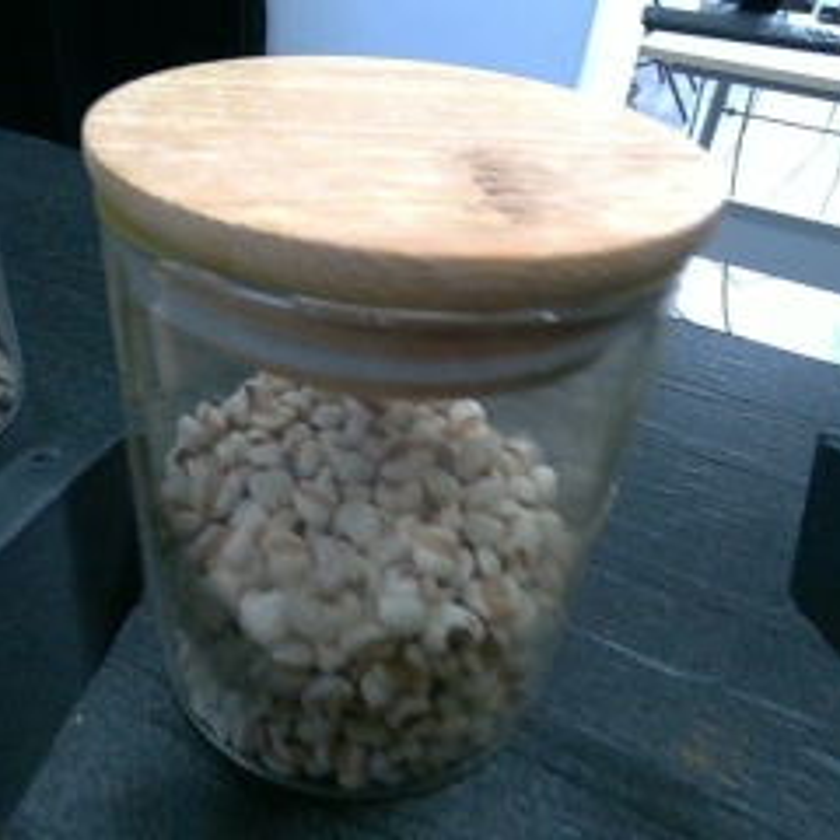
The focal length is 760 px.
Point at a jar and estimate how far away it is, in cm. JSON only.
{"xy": [400, 229], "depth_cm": 6.2}
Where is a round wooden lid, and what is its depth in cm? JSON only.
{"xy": [376, 183], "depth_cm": 6.9}
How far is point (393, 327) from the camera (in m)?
0.062
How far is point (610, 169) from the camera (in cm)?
7.7
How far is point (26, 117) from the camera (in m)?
1.397
